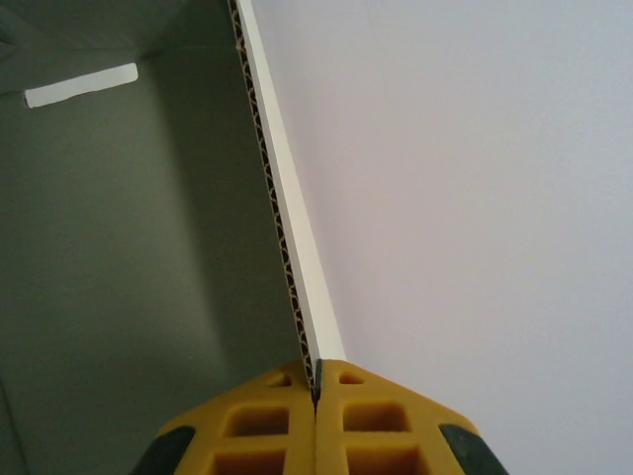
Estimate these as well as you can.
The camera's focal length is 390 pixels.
The spot at pixel (69,168) closer than the spot at pixel (451,400)?
Yes
How far from the camera would you say the spot at pixel (327,394) is? Measure in cm. Tell me briefly.
I'd say 7.3 centimeters.
Determine the distance from the spot at pixel (69,168) to the spot at pixel (132,212). Measure in cm. Tell me briefly.
Close to 1.7 centimeters.
Check: the spot at pixel (132,212) nearer than 5 centimeters to camera?
No
how far the spot at pixel (104,146) from the spot at pixel (327,394)
Measure in cm. Tell me briefly.
Somewhere around 7.1 centimeters.
